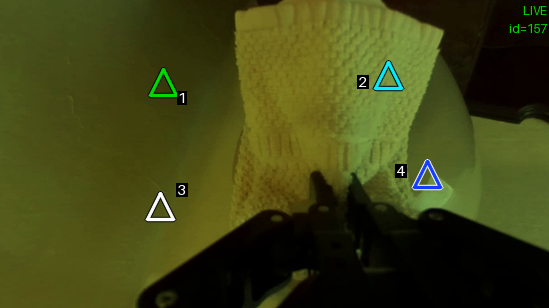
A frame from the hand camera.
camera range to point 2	151 millimetres
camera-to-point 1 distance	499 millimetres
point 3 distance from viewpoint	526 millimetres
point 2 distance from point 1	417 millimetres
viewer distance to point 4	260 millimetres
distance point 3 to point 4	405 millimetres
